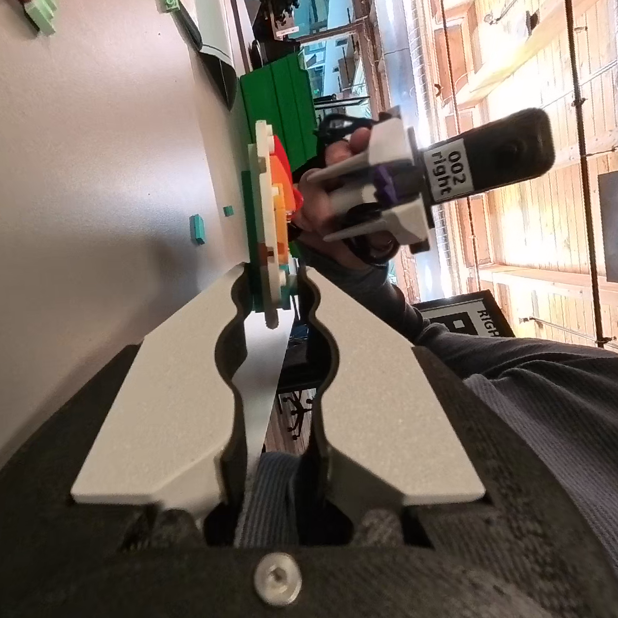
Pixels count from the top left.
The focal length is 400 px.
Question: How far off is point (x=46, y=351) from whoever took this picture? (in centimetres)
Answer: 9 centimetres

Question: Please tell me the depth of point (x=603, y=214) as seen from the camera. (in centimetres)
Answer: 267 centimetres

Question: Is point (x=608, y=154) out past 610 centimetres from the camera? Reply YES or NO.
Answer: NO

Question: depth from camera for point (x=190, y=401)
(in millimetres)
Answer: 79 millimetres

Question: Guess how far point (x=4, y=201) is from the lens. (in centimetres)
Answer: 8 centimetres

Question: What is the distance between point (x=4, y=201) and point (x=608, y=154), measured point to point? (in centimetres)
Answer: 425 centimetres

